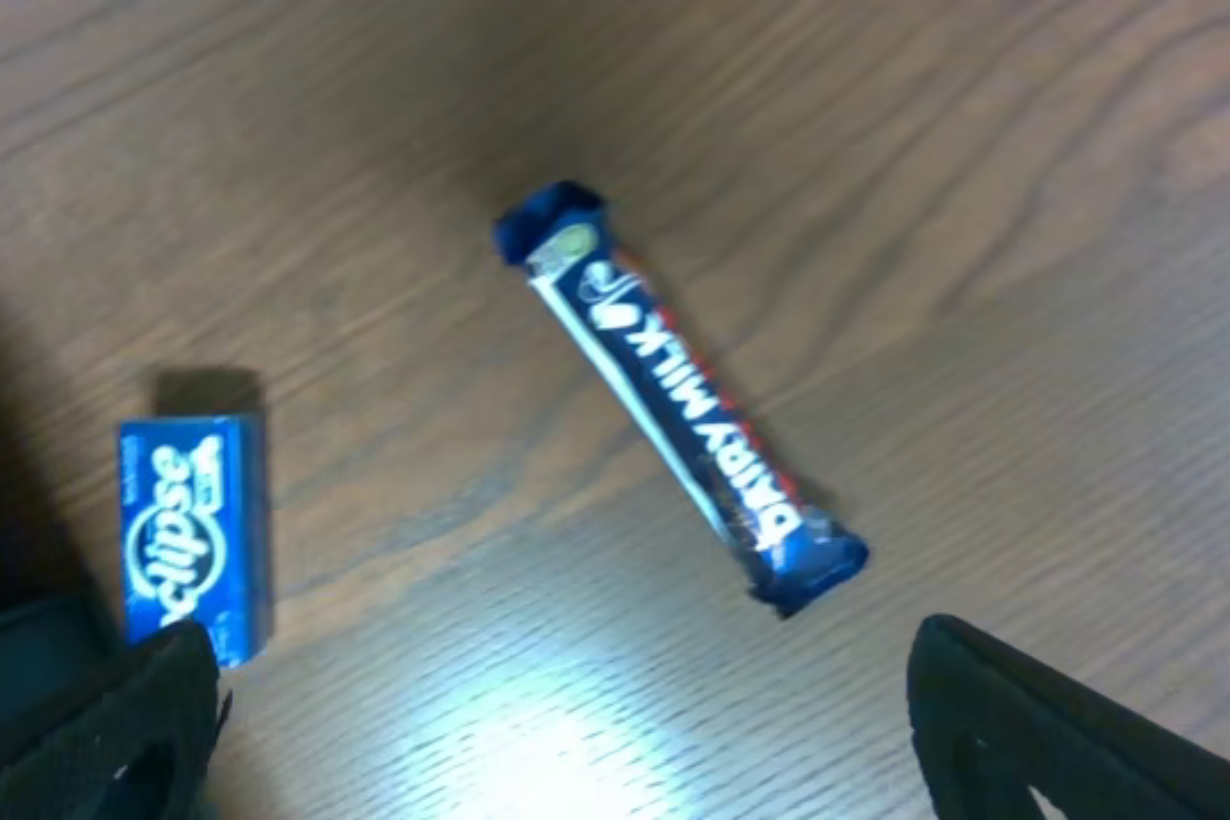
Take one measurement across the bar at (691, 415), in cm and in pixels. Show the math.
Actual span: about 14.6 cm
Edges: (525, 198), (826, 590)
Span in pixels = sqrt((826 - 525)^2 + (590 - 198)^2) = 494 px
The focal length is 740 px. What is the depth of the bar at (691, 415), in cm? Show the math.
Depth = focal length * actual span / span in pixels = 740 * 14.6 / 494 = 21.9 cm
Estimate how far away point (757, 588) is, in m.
0.221
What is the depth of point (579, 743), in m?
0.242
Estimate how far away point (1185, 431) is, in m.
0.231
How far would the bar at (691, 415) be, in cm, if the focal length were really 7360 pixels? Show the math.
Depth = focal length * actual span / span in pixels = 7360 * 14.6 / 494 = 217.5 cm
